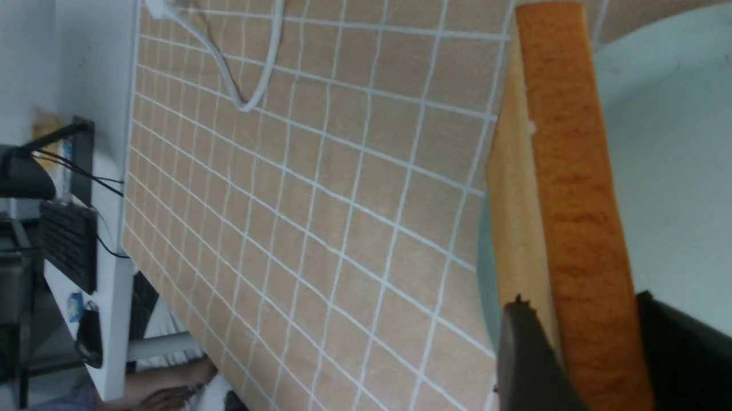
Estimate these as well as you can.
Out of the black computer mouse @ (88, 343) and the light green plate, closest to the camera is the light green plate.
